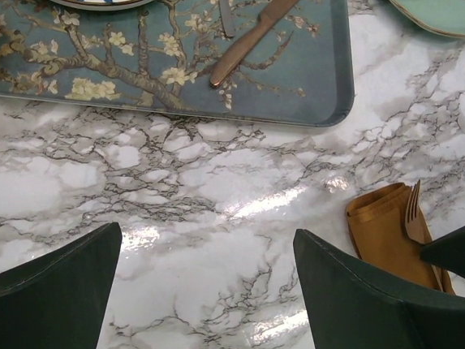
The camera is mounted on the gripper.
**If the two vertical halves of the frame changed places, would the part of the mint-green plate at (445,17) be found to the right of the centre line?**
No

**Which side edge of the image, right or left, would the mint-green plate at (445,17) reach if pushed sideways along the longest route out?**
Left

